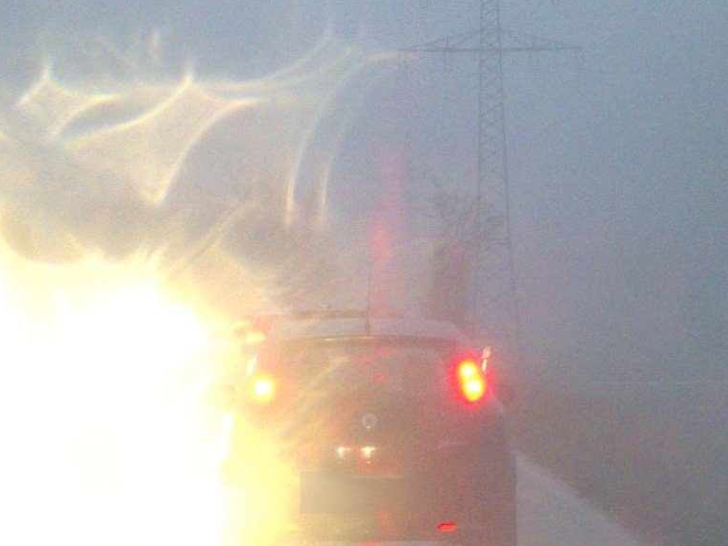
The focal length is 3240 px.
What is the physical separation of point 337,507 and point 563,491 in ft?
3.92

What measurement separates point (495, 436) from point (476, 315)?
2.12 ft

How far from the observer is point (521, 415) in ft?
56.3

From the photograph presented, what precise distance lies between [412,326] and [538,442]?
0.91 metres

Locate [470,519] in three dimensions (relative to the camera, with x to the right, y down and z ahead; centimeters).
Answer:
(57, 130, 1713)

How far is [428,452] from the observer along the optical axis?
17.1 metres

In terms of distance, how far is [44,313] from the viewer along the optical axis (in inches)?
1437

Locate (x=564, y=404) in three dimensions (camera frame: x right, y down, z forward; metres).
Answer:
(1.07, 0.69, 17.19)

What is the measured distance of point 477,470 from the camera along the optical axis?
56.2ft

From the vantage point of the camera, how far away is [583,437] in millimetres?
16989

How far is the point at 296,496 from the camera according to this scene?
1707 centimetres

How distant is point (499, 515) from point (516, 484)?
186 millimetres

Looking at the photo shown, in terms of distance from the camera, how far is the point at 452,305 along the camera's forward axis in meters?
17.1

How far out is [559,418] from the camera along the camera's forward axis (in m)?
17.2

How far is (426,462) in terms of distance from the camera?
56.1ft

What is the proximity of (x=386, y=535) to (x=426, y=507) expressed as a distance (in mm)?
254

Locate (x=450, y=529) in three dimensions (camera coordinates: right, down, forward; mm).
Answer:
(456, 1344, 17079)

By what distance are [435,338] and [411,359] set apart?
7.6 inches
